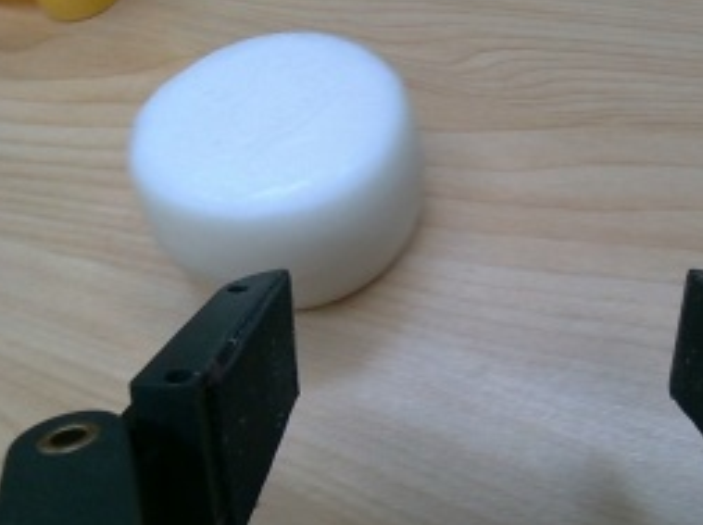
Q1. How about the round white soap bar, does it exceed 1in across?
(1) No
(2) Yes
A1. (2) Yes

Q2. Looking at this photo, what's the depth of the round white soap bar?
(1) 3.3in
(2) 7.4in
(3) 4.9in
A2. (3) 4.9in

